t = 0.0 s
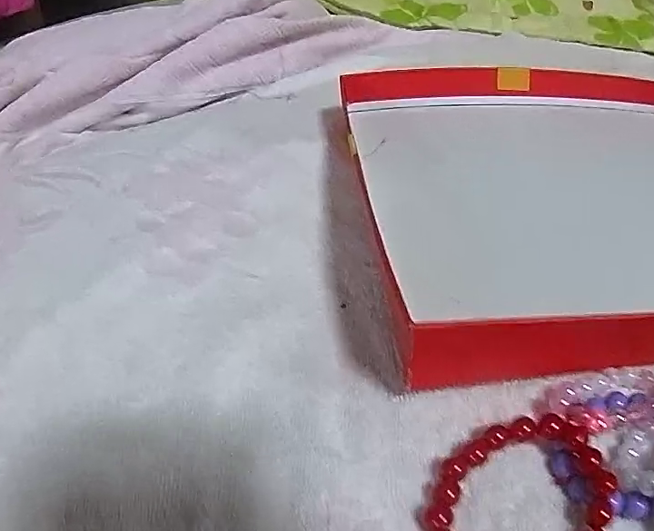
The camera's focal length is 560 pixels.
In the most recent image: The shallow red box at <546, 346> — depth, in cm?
Measured from the camera, the shallow red box at <546, 346> is 17.9cm away.
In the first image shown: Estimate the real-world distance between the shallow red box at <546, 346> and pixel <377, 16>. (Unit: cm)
From the shallow red box at <546, 346> to pixel <377, 16> it is 57.3cm.
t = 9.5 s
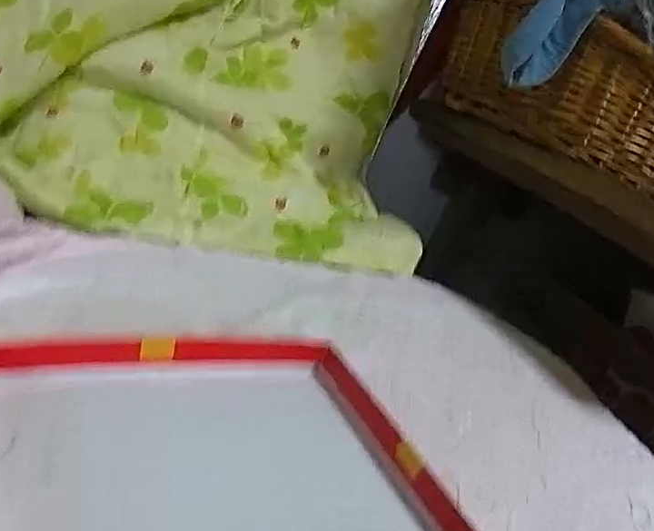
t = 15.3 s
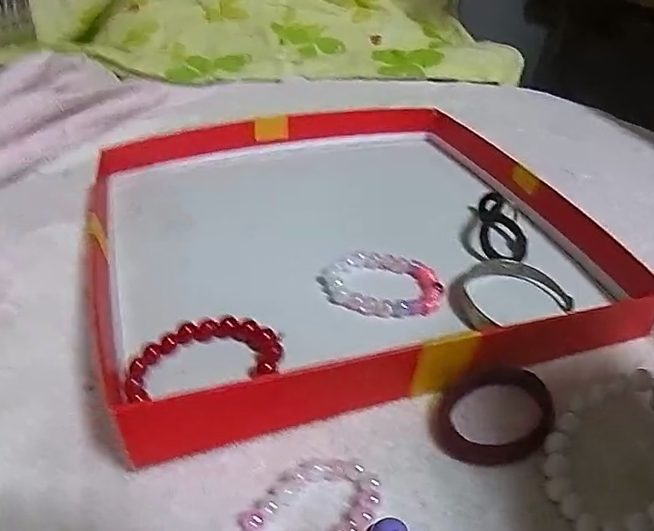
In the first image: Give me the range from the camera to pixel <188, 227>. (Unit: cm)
Measured from the camera, pixel <188, 227> is 29.7cm away.
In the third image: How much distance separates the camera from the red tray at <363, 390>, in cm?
From the lens, the red tray at <363, 390> is about 20.5cm away.
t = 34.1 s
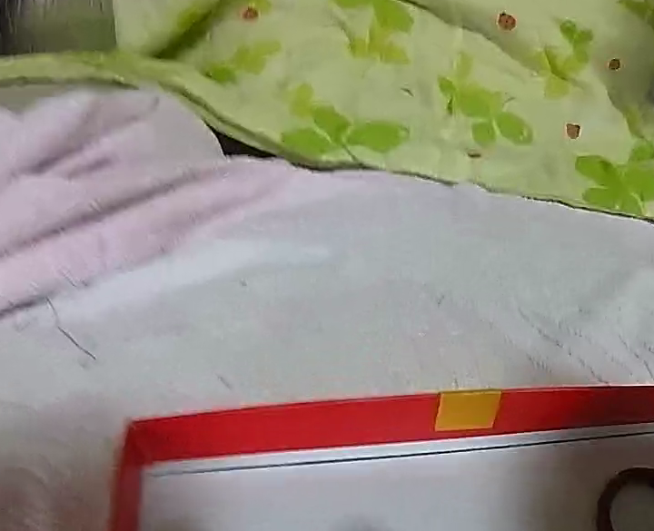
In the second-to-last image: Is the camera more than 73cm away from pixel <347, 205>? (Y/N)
N.
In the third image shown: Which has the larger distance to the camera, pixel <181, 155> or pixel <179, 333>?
Of pixel <181, 155> and pixel <179, 333>, the one sitting further away is pixel <181, 155>.
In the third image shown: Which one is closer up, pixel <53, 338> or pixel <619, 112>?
Pixel <53, 338> and pixel <619, 112> differ in depth, and the closer of them is pixel <53, 338>.
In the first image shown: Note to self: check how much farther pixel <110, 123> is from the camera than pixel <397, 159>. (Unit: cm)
The depth offset of pixel <110, 123> relative to pixel <397, 159> is 19.4cm.
